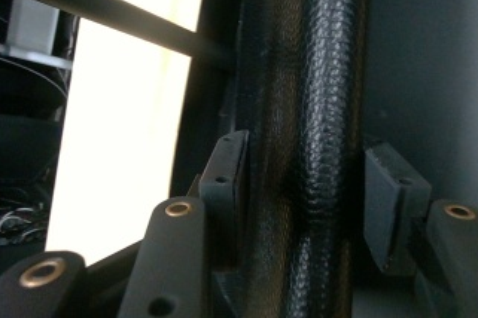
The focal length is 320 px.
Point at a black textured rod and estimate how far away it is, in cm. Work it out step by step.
Position in the image: (301, 61)
Endpoints: (253, 137), (357, 140)
Size in the image = sqrt((357 - 253)^2 + (140 - 137)^2) = 104 px
Real size ≈ 3.2 cm
Depth = focal length * real size / size in the image = 320 * 3.2 / 104 = 9.8 cm
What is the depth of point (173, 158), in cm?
17.3
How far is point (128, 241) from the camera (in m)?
0.25
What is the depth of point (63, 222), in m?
0.31
